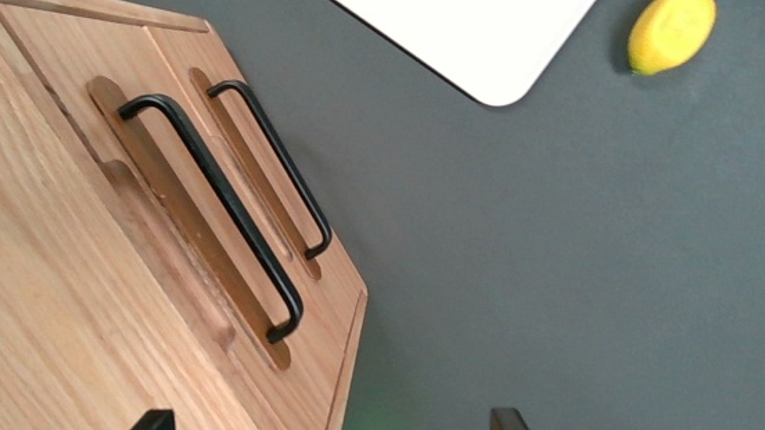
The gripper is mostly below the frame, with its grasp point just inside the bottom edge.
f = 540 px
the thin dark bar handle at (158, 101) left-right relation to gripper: Left.
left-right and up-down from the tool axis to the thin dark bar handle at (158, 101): Left by 10.4 cm, up by 10.8 cm.
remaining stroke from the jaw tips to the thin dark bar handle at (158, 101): 15.6 cm.
